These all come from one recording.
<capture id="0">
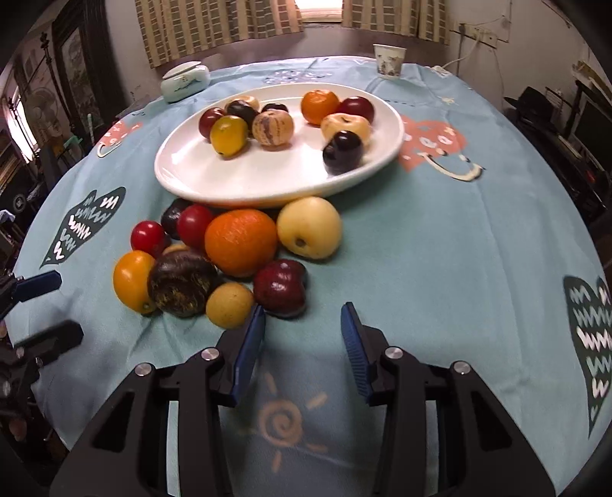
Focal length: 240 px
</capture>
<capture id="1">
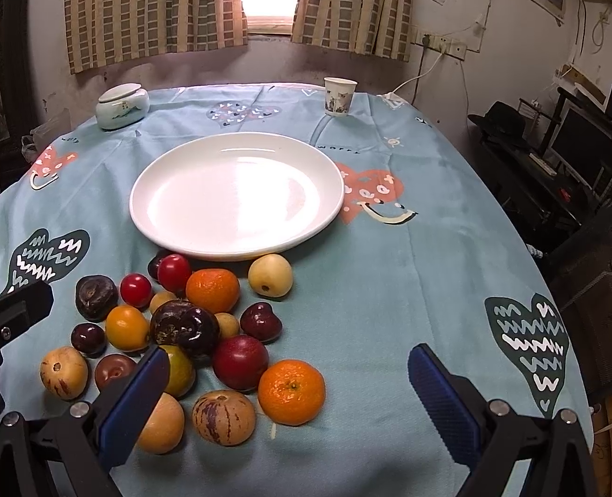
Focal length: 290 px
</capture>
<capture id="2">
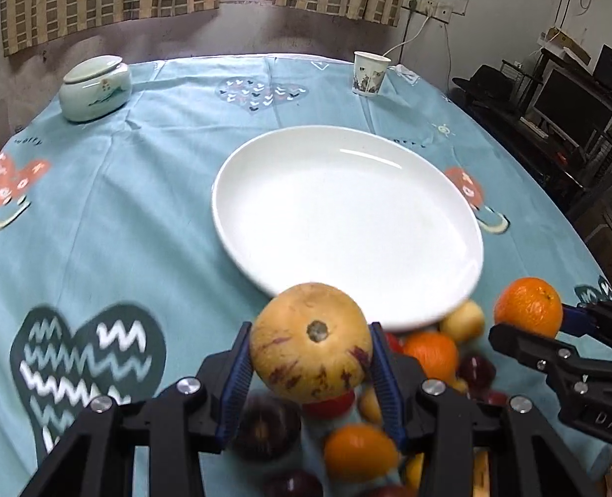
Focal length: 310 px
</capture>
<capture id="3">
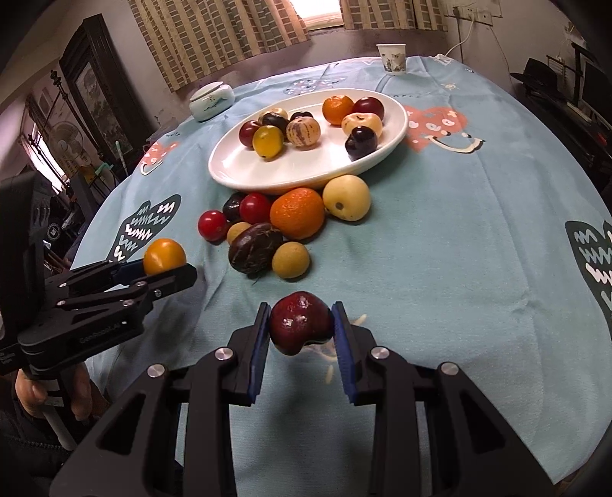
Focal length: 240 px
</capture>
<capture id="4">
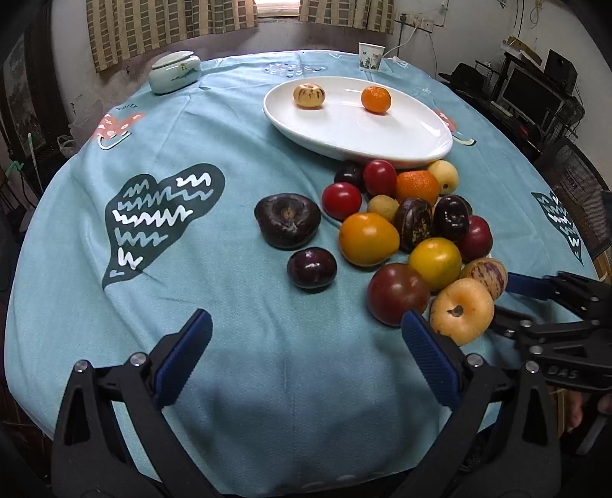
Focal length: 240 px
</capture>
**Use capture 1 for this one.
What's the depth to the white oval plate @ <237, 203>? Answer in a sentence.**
Its depth is about 33.5 centimetres.

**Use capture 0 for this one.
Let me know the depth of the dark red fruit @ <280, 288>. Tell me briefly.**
About 11.7 centimetres from the camera.

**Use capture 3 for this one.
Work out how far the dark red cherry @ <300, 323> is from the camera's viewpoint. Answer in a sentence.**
I'd say 10.4 centimetres.

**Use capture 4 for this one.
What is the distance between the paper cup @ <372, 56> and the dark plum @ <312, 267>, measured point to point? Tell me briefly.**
roughly 61.7 centimetres

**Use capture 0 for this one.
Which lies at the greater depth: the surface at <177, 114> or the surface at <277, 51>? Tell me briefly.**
the surface at <277, 51>

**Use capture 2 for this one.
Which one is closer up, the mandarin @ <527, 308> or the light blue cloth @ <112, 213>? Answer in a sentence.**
It's the mandarin.

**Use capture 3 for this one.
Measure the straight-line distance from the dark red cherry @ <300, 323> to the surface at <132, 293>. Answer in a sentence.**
The distance is about 10.1 centimetres.

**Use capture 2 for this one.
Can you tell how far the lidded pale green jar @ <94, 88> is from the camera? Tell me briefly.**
About 33.5 centimetres from the camera.

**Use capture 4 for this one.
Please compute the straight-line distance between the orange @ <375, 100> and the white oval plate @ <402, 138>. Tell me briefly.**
Around 7.7 centimetres.

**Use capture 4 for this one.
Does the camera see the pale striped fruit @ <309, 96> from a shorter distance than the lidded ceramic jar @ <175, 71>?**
yes

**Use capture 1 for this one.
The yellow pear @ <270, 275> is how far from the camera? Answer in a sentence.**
I'd estimate 23.9 centimetres.

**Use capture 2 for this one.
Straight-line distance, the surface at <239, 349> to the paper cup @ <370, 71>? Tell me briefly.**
Best guess: 56.1 centimetres.

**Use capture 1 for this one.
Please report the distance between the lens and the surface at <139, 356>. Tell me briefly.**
Somewhere near 19.5 centimetres.

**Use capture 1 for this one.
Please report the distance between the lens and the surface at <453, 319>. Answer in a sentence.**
That's 24.8 centimetres.

